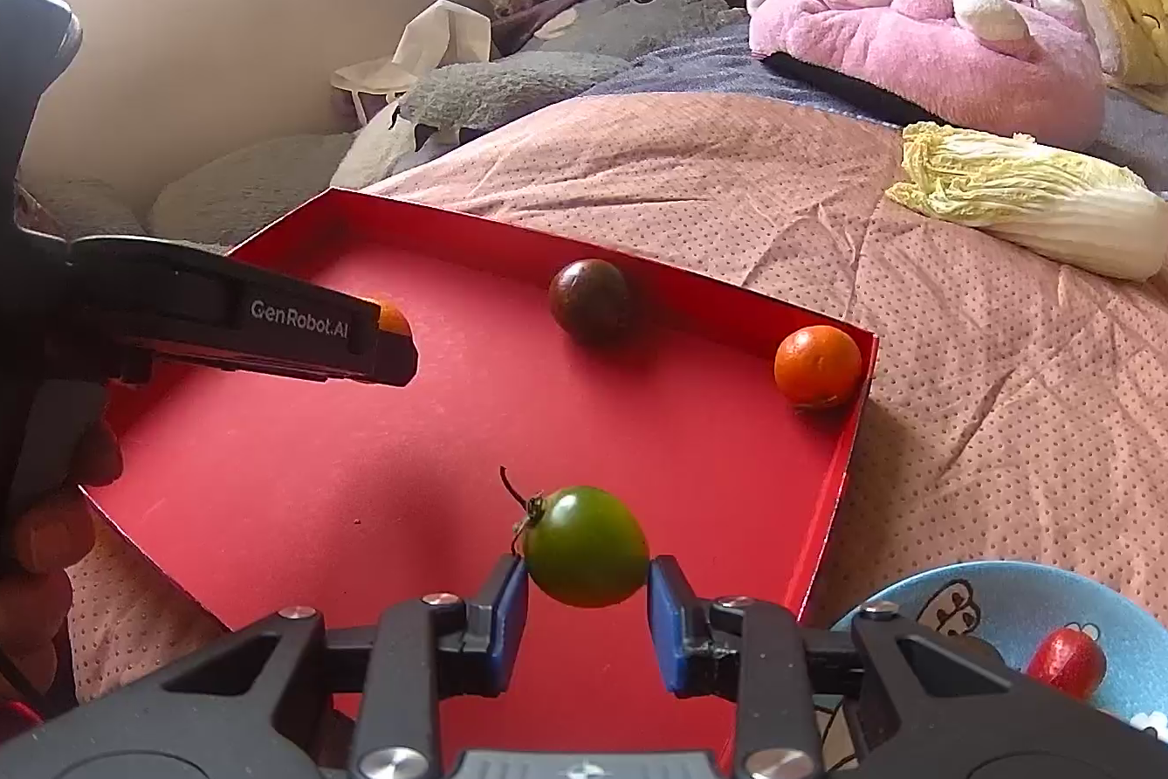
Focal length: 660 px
Does a leftward nudge carry the napa cabbage away from the centre or toward the centre of the image?
Toward the centre.
If a scanner read the photo column by column starting from the left, which would it reach first: the napa cabbage or the dark brown fruit at 592,301?
The dark brown fruit.
Quick one: tapping the red fruit at 1066,662 to move it farther from the small orange at 817,365. right or left side, as seen in the image?
Left.
If the small orange at 817,365 and the red fruit at 1066,662 are sorted by x with reverse=False, which ends up last, the red fruit at 1066,662 or the small orange at 817,365?
The red fruit.
In a depth visualization where nearer surfaces are drawn brighter, which would appear darker, the green tomato at 587,546 or the napa cabbage?
The napa cabbage.
First claim: the dark brown fruit at 592,301 is not nearer the camera than the red fruit at 1066,662. Second claim: the red fruit at 1066,662 is not nearer the camera than the dark brown fruit at 592,301. Which is accurate, the first claim or the second claim?
The first claim.
